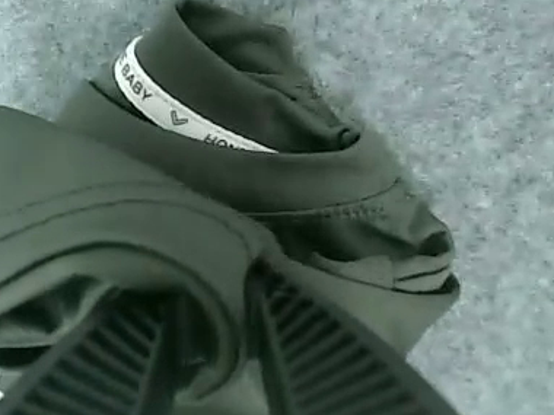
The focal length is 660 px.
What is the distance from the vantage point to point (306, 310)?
0.373 ft

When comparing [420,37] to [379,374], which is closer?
[379,374]

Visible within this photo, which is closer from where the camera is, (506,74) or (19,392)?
(19,392)

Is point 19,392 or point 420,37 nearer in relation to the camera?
point 19,392

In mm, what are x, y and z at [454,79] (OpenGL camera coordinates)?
(45, 33, -169)

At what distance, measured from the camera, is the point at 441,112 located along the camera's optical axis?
17.1 cm

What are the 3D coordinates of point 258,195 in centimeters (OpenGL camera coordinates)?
(-0.4, 0.3, -15.4)

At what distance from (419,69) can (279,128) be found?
43 mm

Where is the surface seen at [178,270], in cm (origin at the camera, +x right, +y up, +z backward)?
(-1.7, -1.1, -11.8)

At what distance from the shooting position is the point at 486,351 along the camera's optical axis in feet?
0.601

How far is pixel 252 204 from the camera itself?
154 mm

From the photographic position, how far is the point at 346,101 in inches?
6.98

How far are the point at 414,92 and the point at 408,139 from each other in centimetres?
1.2

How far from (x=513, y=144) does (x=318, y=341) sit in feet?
0.301

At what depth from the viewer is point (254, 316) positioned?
0.120 meters

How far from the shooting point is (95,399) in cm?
9.3

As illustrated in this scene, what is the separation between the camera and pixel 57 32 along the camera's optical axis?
0.604 feet

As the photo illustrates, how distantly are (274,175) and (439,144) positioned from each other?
1.87 inches

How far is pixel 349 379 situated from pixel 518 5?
111mm

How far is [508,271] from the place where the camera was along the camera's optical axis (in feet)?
0.586

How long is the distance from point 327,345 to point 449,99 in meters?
0.089
